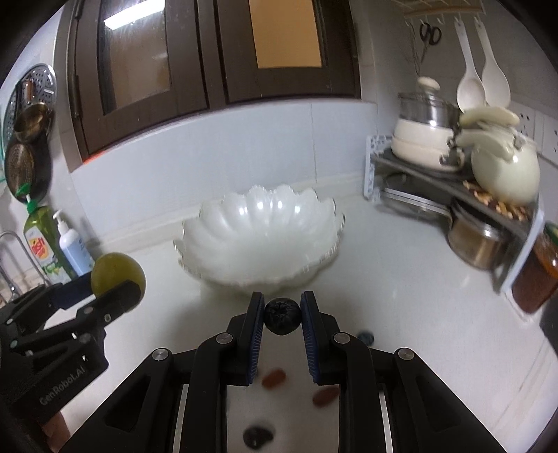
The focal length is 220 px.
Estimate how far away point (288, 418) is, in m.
0.166
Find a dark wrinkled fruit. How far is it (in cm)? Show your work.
Location: (281, 313)
Endpoints: (282, 297), (282, 335)
Size in pixels = 335 - 297 = 38 px
Real size ~ 2.0 cm
Depth = focal length * real size / size in pixels = 220 * 2.0 / 38 = 11.6 cm
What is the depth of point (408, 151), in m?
0.344
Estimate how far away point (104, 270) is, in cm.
11.4
